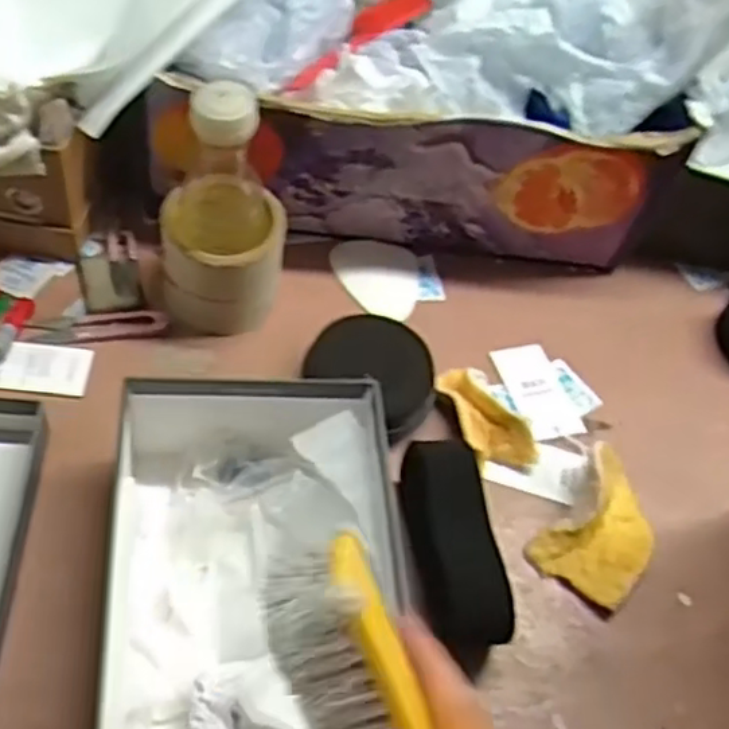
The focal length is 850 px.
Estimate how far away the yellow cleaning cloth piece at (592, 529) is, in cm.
55.5
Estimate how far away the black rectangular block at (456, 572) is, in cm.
52.3
